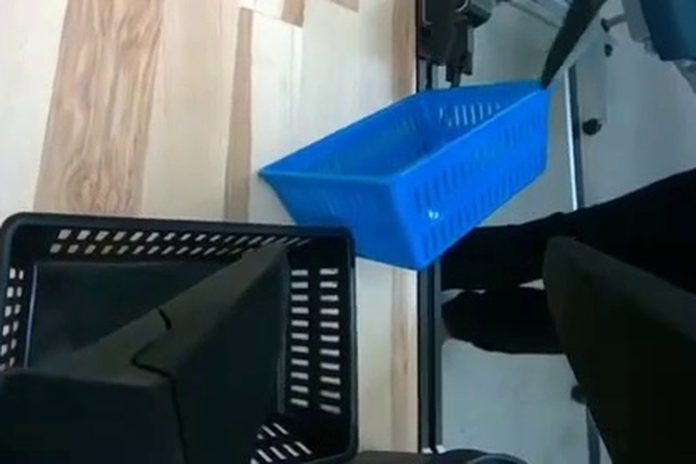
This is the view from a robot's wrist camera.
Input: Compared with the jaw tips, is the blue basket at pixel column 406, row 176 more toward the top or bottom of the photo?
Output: The blue basket at pixel column 406, row 176 is closer to the top edge than the jaw tips.
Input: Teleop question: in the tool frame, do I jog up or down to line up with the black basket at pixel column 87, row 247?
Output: You'd move down.
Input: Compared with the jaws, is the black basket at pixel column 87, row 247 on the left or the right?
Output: Left, I think.
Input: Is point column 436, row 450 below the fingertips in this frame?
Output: Yes.
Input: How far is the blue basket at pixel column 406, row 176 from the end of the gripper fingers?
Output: Around 136 millimetres, I'd say.
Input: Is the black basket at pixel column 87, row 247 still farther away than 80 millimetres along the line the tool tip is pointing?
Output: yes
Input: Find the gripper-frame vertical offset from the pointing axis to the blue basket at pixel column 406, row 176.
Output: Go 30 millimetres down.
